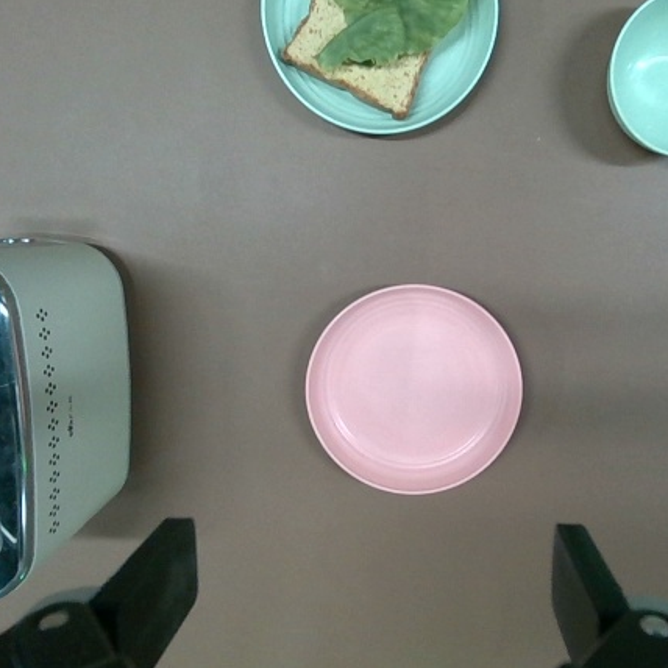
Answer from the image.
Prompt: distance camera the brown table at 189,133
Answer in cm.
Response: 54.1cm

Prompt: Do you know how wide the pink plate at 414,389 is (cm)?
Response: 20.2cm

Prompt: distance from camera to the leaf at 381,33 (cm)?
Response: 49.6cm

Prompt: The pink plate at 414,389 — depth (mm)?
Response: 578mm

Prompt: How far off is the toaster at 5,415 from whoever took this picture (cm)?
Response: 39.9cm

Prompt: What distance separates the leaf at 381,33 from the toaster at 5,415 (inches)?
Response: 15.8in

